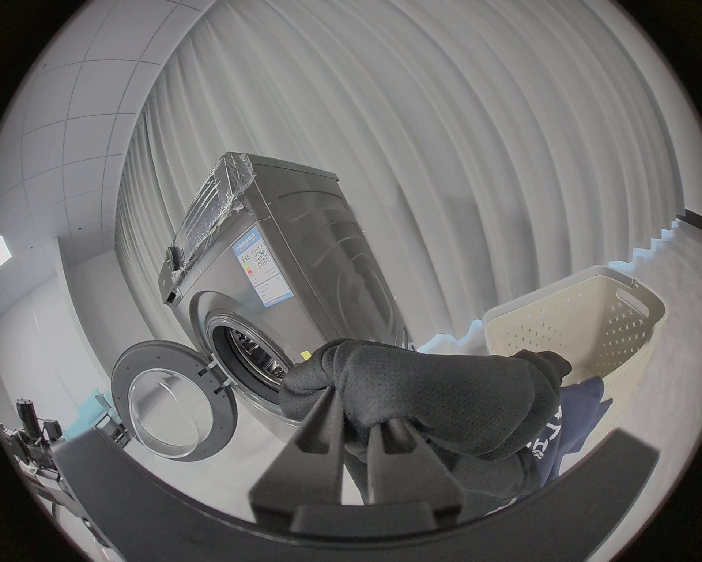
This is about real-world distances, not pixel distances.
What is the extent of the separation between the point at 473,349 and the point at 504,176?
0.69 meters

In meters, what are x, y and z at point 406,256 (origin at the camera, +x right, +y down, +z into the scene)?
(0.231, -0.100, 0.791)

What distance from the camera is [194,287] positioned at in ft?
1.15

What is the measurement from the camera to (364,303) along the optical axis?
0.42 metres

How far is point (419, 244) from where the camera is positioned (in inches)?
28.60

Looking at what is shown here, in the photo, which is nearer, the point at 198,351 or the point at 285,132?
the point at 198,351

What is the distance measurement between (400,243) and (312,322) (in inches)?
24.18

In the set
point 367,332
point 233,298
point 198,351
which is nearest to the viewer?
point 233,298

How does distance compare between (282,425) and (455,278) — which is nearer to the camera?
(282,425)

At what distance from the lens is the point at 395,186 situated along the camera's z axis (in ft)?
2.15

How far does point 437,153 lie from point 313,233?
0.58 metres

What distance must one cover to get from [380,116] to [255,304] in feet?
2.44

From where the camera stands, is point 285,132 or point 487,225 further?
point 285,132

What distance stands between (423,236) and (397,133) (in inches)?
15.87

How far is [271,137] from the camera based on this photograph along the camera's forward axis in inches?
26.85

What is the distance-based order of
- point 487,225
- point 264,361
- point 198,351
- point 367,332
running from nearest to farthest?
point 367,332
point 198,351
point 487,225
point 264,361

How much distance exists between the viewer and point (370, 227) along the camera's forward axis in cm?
73.6

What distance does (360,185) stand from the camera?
0.71 m

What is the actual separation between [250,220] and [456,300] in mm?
798

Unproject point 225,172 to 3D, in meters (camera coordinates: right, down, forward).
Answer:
(-0.176, -0.150, 0.212)

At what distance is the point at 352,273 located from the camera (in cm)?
42.2

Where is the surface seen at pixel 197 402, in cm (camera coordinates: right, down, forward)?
(-47.5, 37.6, 41.8)

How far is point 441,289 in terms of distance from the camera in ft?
2.38
